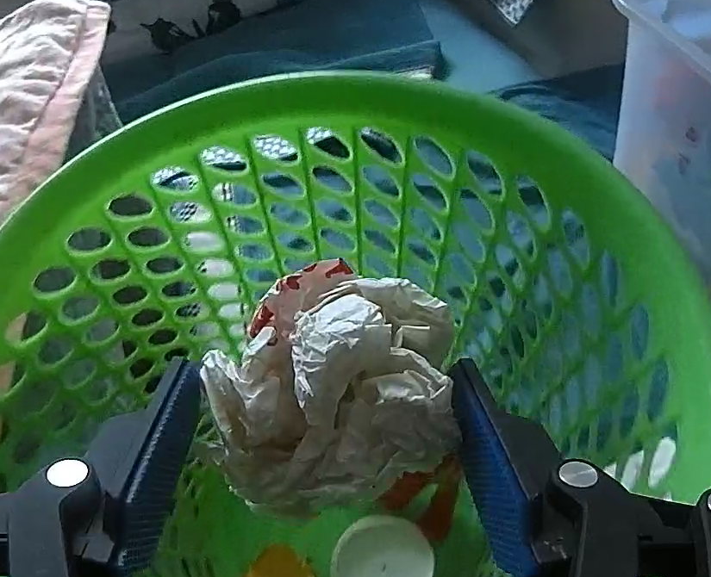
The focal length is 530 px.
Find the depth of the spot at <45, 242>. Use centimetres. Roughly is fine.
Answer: 18 cm
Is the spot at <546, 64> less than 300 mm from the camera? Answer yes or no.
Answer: No
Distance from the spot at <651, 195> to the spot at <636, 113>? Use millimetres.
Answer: 83 mm
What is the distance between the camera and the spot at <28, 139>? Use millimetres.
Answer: 245 mm
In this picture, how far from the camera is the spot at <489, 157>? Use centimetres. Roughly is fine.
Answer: 21 cm
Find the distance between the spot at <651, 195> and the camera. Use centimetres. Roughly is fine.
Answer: 46 cm
